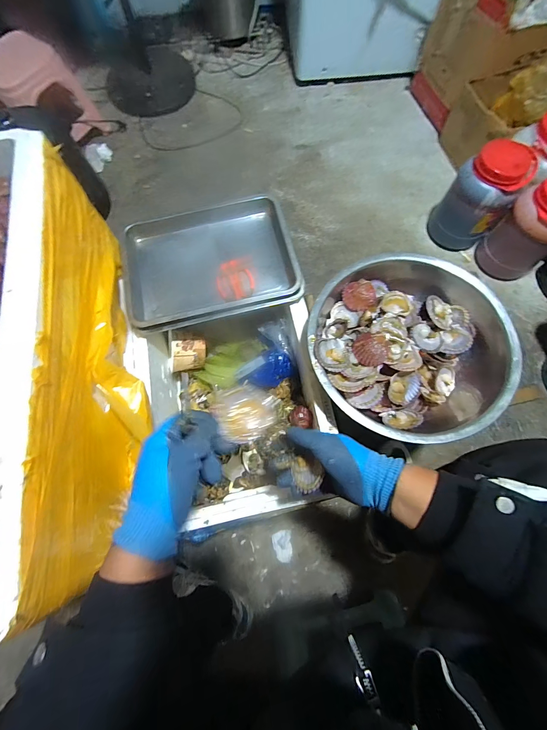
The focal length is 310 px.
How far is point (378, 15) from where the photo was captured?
116.1 centimetres

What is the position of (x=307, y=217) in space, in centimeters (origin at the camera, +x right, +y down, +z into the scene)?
(12.2, -53.3, 112.4)

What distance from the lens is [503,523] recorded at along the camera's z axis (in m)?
0.291

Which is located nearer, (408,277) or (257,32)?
(408,277)

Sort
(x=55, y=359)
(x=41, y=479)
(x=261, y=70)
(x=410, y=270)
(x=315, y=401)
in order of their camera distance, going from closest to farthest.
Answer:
(x=41, y=479)
(x=55, y=359)
(x=315, y=401)
(x=410, y=270)
(x=261, y=70)

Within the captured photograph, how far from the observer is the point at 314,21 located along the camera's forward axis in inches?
45.48

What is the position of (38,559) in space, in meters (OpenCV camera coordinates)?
(-0.246, 0.203, 0.325)

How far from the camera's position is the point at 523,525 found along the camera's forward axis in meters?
0.284

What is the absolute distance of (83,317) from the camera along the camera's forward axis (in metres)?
0.498

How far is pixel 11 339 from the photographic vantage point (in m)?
0.369

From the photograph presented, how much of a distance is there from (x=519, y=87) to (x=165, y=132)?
48.50 inches

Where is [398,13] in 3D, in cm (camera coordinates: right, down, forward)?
(46.3, -129.9, 114.9)

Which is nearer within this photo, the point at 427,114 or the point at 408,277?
the point at 408,277

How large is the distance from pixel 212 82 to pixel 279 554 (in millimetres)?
1834

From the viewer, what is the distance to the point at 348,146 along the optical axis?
124.0 centimetres

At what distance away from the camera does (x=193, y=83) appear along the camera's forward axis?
136.5 centimetres

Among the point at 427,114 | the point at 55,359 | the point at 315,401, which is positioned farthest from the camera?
the point at 427,114

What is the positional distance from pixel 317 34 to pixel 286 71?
9.37 inches

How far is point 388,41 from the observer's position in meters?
1.229

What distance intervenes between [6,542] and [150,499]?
0.146m

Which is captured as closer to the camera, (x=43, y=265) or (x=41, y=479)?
(x=41, y=479)

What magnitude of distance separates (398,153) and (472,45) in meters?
0.336

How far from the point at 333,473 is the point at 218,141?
53.79 inches
